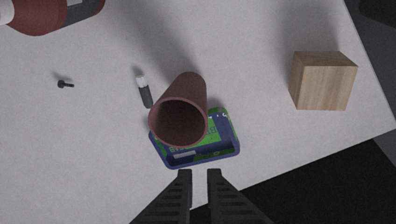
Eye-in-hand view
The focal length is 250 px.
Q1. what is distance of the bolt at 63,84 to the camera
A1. 36.2 centimetres

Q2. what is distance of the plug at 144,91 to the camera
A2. 34.8 centimetres

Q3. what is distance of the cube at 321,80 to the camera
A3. 26.8 centimetres

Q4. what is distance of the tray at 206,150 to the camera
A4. 40.1 centimetres

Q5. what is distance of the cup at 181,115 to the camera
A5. 32.9 centimetres

